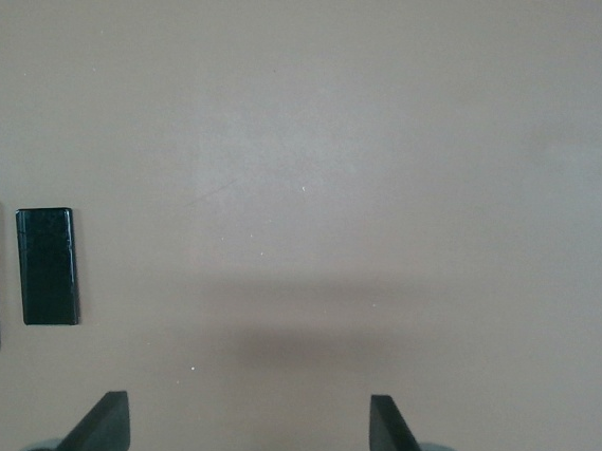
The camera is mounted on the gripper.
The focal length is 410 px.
[request] Work out how far the slim black phone at (49,280) is from the camera's viewpoint. Answer in a sentence.
[reply] The distance from the camera to the slim black phone at (49,280) is 54.7cm.
[request] Planning a pinch grasp: is the slim black phone at (49,280) narrower than the 10cm finger gap? Write 1 for yes and 0 for no.
[reply] 1
[request] Tell me how long the slim black phone at (49,280) is, end to end. Answer in a sentence.
[reply] The longest side of the slim black phone at (49,280) is approximately 15.5cm.
